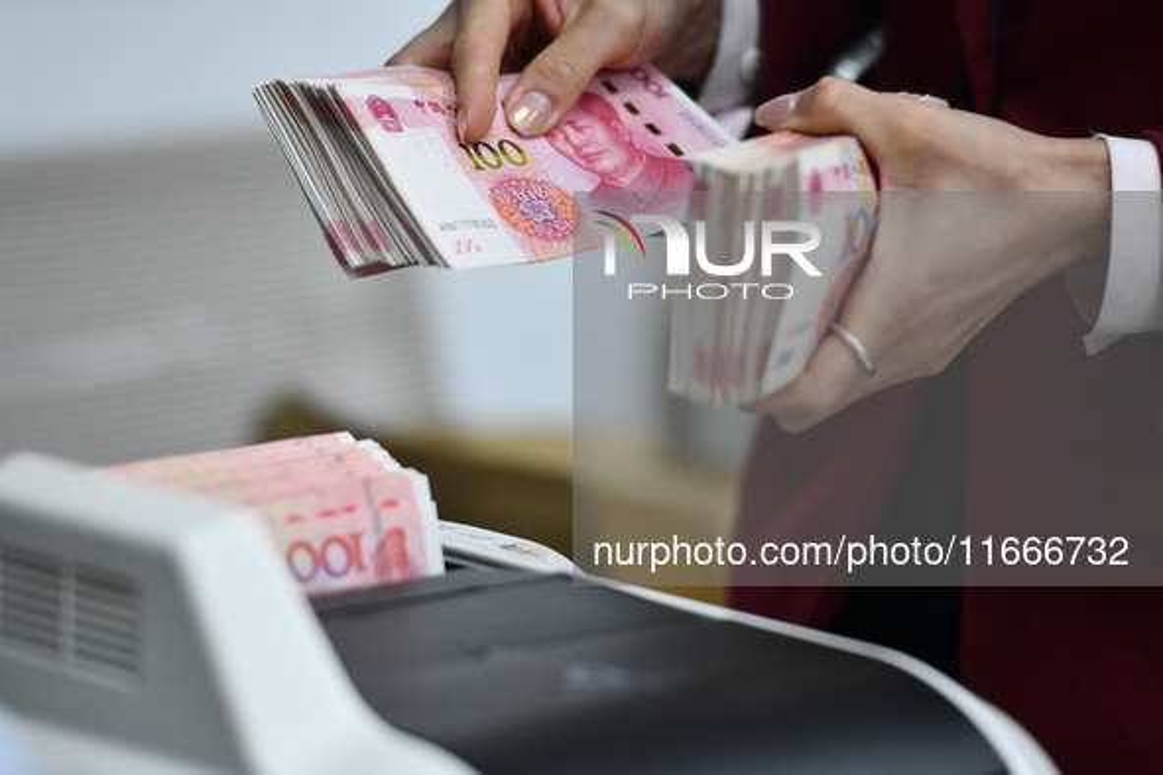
Q: To pick up the bundle of banknotes @ (483, 183), how wide is it across?
A: Around 6.7 centimetres
Q: How much distance separates the camera from the bundle of banknotes @ (483, 183)?
A: Around 67.7 centimetres
Q: Check the length of the bundle of banknotes @ (483, 183).
A: Around 15.0 centimetres
